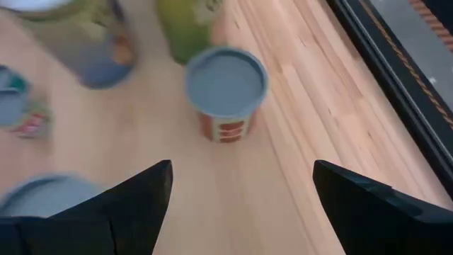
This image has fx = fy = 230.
What's the straight-line gap from fingertip to the small blue-grey-topped can seen at x=24, y=113?
a. 38.1 cm
b. 142.5 cm
c. 19.7 cm
d. 73.7 cm
a. 38.1 cm
